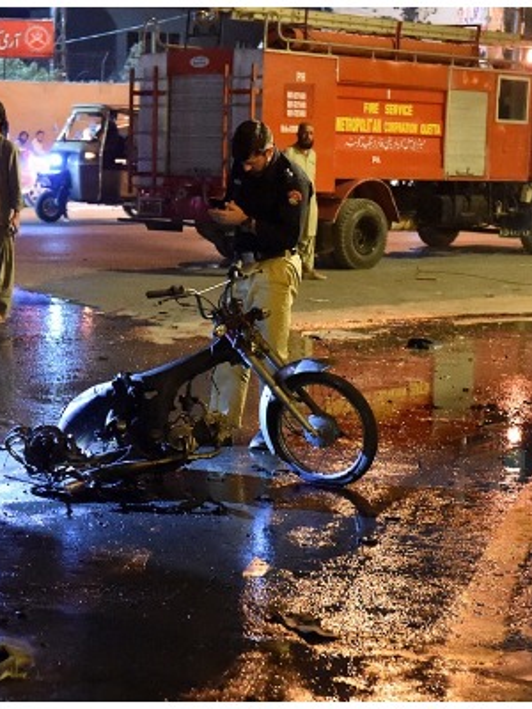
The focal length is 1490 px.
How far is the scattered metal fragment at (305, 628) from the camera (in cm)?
498.0
